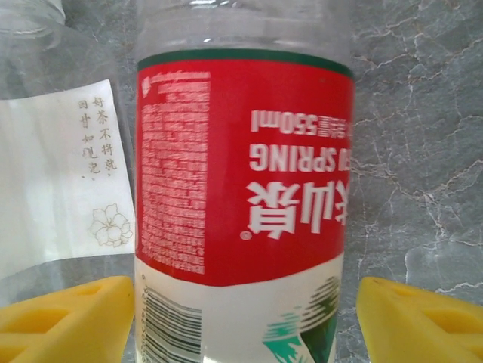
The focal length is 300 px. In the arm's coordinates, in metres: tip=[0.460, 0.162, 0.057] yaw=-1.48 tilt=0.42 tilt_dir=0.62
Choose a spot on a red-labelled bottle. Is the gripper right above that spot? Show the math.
Red-labelled bottle: at (241, 167)
Spot straight below the gripper: (245, 290)
Error right in the picture ≈ 0.005 m
Error up in the picture ≈ 0.040 m
Picture right, in the arm's axes = (cos(yaw), sin(yaw)) = (cos(-1.48), sin(-1.48)) = (0.091, -0.996)
Picture up, in the arm's axes = (-sin(yaw), cos(yaw)) = (0.996, 0.091)
Move = error right * picture right + error up * picture up = 0.005 * (0.091, -0.996) + 0.040 * (0.996, 0.091) = (0.040, -0.001) m
New position = tip + move = (0.460, 0.162) + (0.040, -0.001) = (0.500, 0.161) m
Distance to move = sqrt(0.040^2 + (-0.001)^2) = 0.040 m
Lined up (within 0.02 m)? 0.040 >= 0.02, so no
